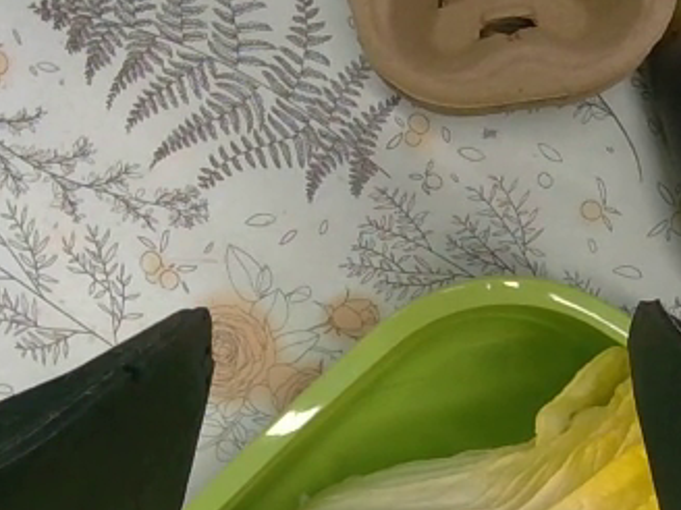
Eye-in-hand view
Which one is closer up, the surface at (277,256) or the surface at (617,446)? Return JSON. -> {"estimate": "surface at (617,446)"}
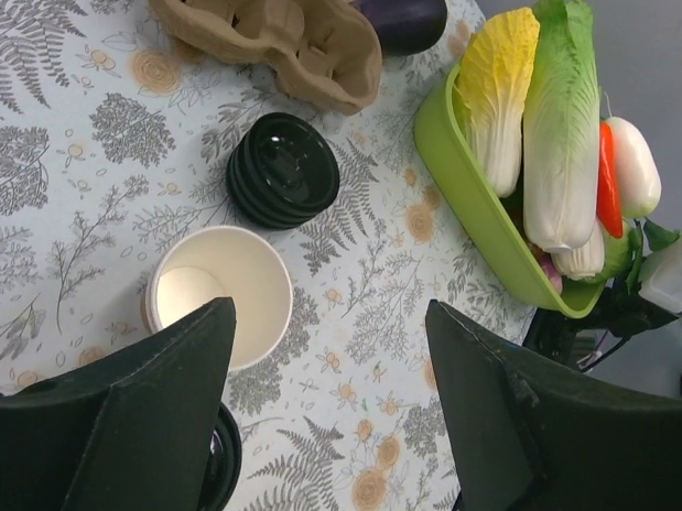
Which one is closer up, the surface at (95,415) or the surface at (428,400)? Return JSON. -> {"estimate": "surface at (95,415)"}
